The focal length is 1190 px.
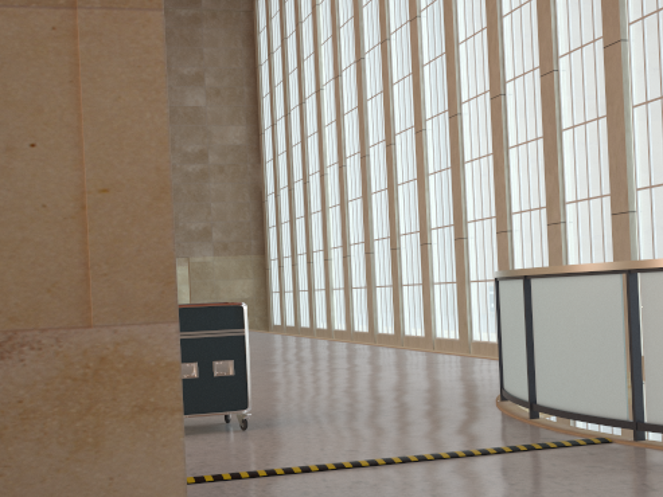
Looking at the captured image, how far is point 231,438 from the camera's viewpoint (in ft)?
44.5

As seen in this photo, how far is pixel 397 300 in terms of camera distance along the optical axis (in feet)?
131

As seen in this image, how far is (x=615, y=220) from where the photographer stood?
24.4 metres

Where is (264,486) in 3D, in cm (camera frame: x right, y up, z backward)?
(-56, -200, -1001)

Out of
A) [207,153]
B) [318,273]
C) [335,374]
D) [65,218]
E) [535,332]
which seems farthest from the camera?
[207,153]

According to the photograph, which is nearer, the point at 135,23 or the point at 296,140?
the point at 135,23

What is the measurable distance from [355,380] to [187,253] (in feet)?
137

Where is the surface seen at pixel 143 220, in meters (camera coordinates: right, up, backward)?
(-1.22, 0.18, -7.98)

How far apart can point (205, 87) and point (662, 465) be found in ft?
179

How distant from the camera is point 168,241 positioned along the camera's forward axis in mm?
8016

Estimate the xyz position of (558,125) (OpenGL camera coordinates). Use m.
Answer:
(5.22, 2.83, -27.08)

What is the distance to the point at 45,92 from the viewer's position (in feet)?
26.0

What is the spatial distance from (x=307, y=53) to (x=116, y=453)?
149 ft

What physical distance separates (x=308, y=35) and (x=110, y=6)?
4449cm

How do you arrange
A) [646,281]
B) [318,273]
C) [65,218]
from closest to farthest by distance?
[65,218]
[646,281]
[318,273]

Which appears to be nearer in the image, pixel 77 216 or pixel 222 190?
pixel 77 216

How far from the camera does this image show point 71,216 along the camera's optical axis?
791cm

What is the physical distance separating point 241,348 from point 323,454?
284 cm

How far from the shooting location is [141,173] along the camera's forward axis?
8.00 m

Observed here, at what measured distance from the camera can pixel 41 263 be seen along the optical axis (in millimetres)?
7855

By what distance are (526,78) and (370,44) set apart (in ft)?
46.6

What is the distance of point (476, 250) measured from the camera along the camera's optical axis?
3275 cm

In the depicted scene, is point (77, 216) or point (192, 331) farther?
point (192, 331)
